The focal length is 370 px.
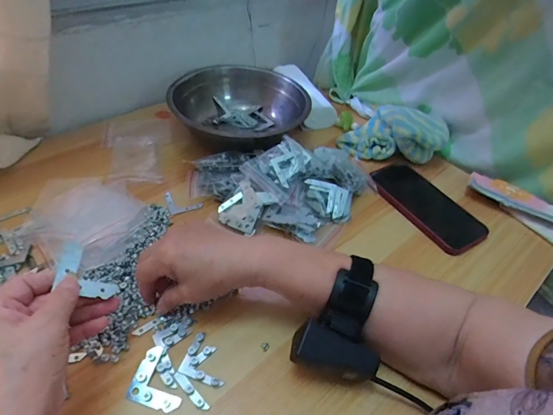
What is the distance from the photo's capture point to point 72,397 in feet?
0.994

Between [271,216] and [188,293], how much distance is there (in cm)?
15.8

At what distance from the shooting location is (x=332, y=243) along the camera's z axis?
0.455 meters

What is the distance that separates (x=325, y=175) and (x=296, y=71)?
1.024 ft

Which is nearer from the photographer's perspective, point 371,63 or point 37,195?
point 37,195

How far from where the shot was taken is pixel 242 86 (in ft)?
2.081

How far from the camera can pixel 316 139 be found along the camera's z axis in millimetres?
646

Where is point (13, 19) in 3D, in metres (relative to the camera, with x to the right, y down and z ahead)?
(-0.304, -0.218, 0.422)

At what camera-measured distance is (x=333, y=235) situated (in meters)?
0.464

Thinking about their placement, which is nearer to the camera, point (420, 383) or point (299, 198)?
point (420, 383)

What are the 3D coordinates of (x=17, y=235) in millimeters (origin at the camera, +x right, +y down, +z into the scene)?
(-294, 32, 414)

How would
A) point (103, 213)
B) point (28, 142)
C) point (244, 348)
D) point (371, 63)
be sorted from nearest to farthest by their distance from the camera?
point (244, 348), point (103, 213), point (28, 142), point (371, 63)

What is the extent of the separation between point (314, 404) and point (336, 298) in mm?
92

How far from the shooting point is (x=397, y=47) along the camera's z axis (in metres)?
0.600

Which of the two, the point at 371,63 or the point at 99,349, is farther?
the point at 371,63

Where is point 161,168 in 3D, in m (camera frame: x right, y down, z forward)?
(-0.163, -0.055, 0.519)

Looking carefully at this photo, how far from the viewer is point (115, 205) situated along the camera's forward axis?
43.8cm

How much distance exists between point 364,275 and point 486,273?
0.809ft

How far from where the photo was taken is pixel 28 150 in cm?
52.8

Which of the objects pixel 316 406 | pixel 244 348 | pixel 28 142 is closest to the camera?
pixel 316 406

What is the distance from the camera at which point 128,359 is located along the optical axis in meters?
0.330

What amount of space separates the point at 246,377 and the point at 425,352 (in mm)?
155
